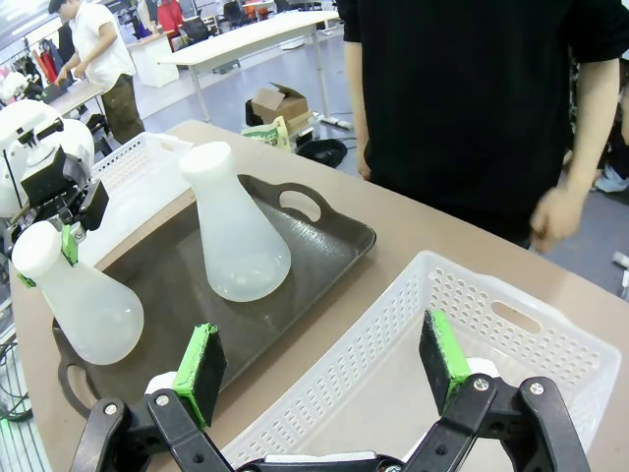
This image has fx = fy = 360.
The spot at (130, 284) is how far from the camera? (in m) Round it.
0.46 m, roughly.
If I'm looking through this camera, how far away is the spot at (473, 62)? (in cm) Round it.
36 cm, roughly.
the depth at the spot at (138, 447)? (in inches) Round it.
The spot at (138, 447) sits about 3 in away.
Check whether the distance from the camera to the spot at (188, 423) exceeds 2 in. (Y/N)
Y.
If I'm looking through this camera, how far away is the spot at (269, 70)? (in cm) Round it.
Roughly 401 cm from the viewpoint.
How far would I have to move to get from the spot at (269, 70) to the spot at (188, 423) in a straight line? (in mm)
Around 4537 mm.
